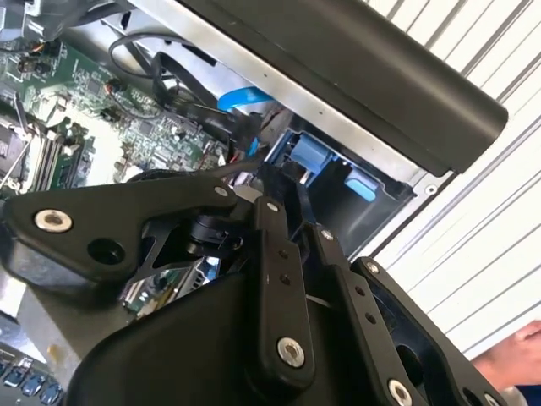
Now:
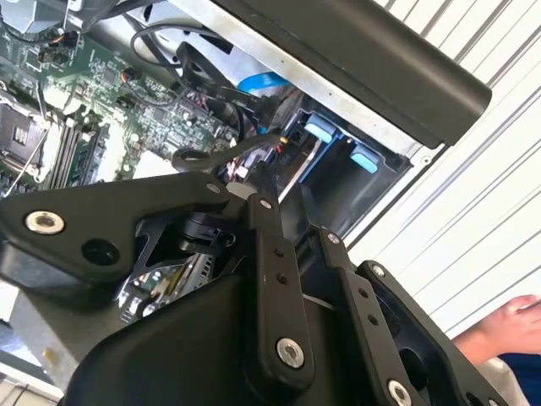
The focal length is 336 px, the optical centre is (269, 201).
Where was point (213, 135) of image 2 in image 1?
[202, 151]
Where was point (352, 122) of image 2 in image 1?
[346, 144]
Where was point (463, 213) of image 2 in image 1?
[469, 236]
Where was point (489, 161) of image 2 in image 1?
[497, 182]
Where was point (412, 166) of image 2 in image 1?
[415, 195]
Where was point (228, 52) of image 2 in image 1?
[213, 64]
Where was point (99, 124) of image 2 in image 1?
[84, 137]
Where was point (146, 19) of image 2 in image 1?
[124, 28]
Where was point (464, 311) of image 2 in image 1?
[470, 340]
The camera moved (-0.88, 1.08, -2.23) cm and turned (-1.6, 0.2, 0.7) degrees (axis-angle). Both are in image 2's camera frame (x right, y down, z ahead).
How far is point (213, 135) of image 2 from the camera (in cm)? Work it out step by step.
Match in image 1: (202, 151)
Lens distortion: small
Without the rotation = (202, 151) rotated by (1.6, -0.2, -0.7) degrees = (200, 142)
Disparity in x = 200 - 213 = -13 px
Pixels from centre = 200 - 269 = -69 px
Depth = (focal length × move right - pixels from centre × move ahead) / disparity = (336 × (-0.88) - (-69) × (-2.23)) / (-13) = (-295.68 - 153.87) / (-13) = -449.55 / (-13) = 34.6 cm
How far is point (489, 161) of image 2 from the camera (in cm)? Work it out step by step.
Match in image 1: (497, 182)
Lens distortion: small
Without the rotation = (497, 182) rotated by (1.6, -0.2, -0.7) degrees = (495, 170)
Disparity in y = 170 - 161 = 9 px, too small to triangulate
Depth by eye ≈ 32.8 cm
